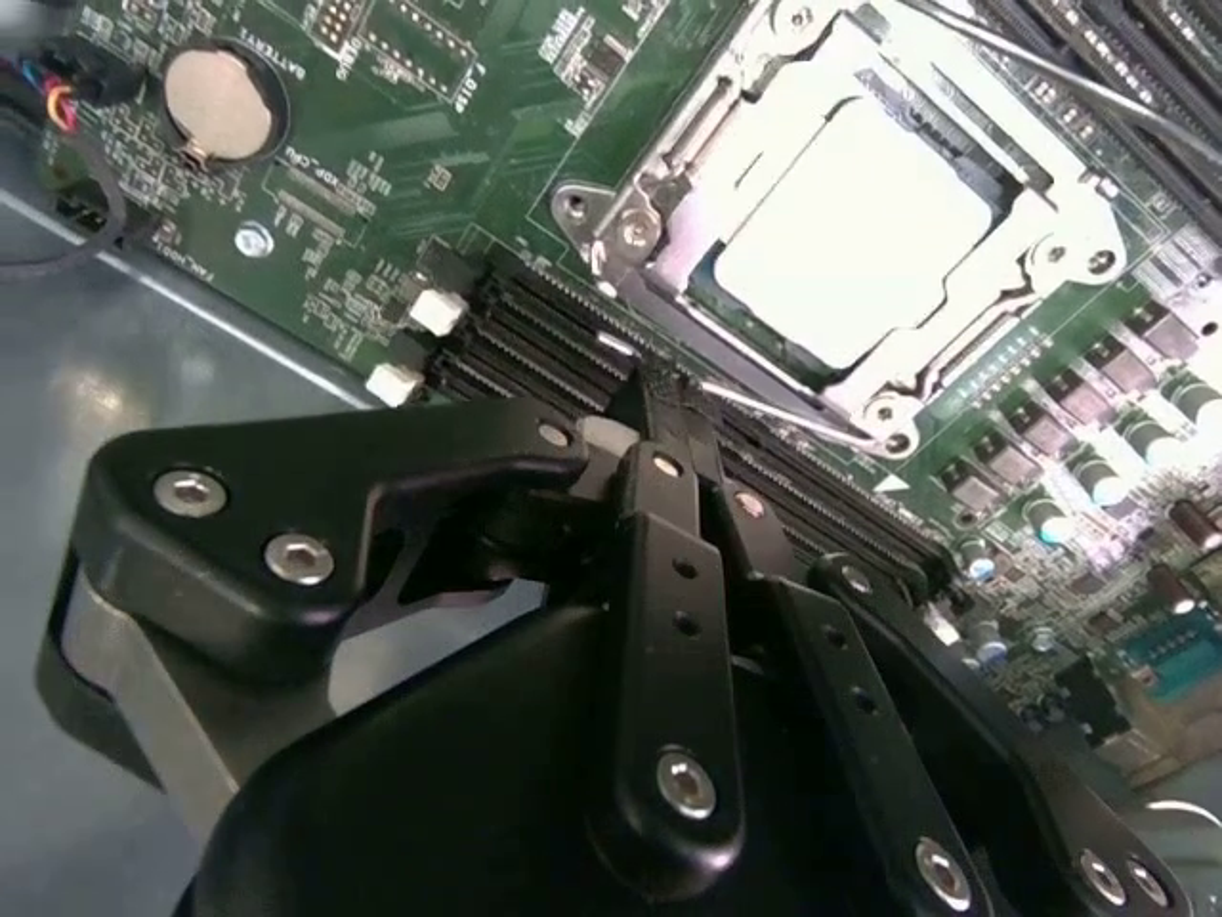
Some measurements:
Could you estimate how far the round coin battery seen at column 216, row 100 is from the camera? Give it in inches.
approximately 5.6 in
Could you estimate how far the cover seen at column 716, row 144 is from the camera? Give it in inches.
approximately 5.5 in
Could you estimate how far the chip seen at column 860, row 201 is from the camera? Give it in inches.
approximately 5.7 in
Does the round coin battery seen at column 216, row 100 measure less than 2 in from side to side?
yes
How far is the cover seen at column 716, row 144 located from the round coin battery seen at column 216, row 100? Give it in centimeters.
approximately 9.4 cm
